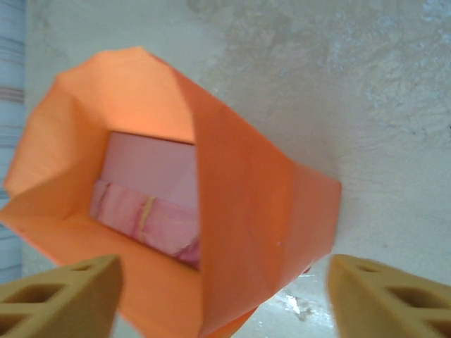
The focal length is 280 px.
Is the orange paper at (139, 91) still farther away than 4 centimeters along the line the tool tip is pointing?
yes
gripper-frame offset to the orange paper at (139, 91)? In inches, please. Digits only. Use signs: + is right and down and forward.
-1.8, -1.7, 3.1
